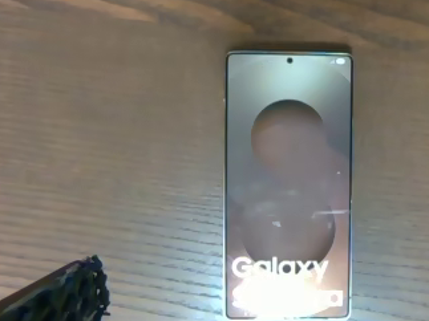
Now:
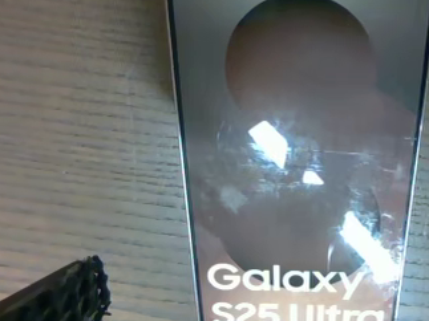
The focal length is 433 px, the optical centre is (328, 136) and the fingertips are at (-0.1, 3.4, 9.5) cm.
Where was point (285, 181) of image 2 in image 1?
[281, 202]
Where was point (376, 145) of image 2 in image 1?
[330, 179]
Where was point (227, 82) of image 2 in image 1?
[252, 145]
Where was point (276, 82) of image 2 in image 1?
[276, 144]
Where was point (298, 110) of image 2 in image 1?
[287, 159]
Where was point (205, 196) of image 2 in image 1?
[234, 212]
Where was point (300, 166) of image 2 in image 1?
[290, 192]
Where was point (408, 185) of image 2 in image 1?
[349, 204]
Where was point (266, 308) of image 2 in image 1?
[267, 290]
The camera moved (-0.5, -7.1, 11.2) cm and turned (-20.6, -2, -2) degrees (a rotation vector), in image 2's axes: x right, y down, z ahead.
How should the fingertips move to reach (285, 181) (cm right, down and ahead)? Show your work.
Match in image 1: (281, 202)
Lens distortion: small
With the camera's turn undone = (281, 202) rotated by (20.6, 2, 2) degrees = (296, 43)
Disparity in y = 43 - 181 = -138 px
Pixels from centre = 43 - 136 = -93 px
Depth = (focal length × move down - pixels from centre × move ahead) / disparity = (433 × (-7.1) - (-93) × 11.2) / (-138) = (-3074.3 - (-1041.6)) / (-138) = -2032.7 / (-138) = 14.7 cm
Right of the camera = (x - centre x) × depth / focal length = (285 - 328) × 14.7 / 433 = -1.5 cm
Down from the camera = (y - centre y) × depth / focal length = (181 - 136) × 14.7 / 433 = 1.5 cm
Offset = (right, down, depth) - fingertips = (-1.5, 1.5, 14.7) - (-0.1, 3.4, 9.5) = (-1.4, -1.9, 5.2) cm
If I closed now, would that point be between the fingertips? no
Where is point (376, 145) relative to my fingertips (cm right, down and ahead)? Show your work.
Match in image 1: (330, 179)
Lens distortion: small
With the camera's turn undone = (330, 179) rotated by (20.6, 2, 2) degrees = (347, 21)
Disparity in y = 21 - 145 = -124 px
Pixels from centre = 21 - 136 = -115 px
Depth = (focal length × move down - pixels from centre × move ahead) / disparity = (433 × (-7.1) - (-115) × 11.2) / (-124) = (-3074.3 - (-1288)) / (-124) = -1786.3 / (-124) = 14.4 cm
Right of the camera = (x - centre x) × depth / focal length = (376 - 328) × 14.4 / 433 = 1.6 cm
Down from the camera = (y - centre y) × depth / focal length = (145 - 136) × 14.4 / 433 = 0.3 cm
Offset = (right, down, depth) - fingertips = (1.6, 0.3, 14.4) - (-0.1, 3.4, 9.5) = (1.7, -3.1, 4.9) cm
If I closed now, would that point be between the fingertips? no
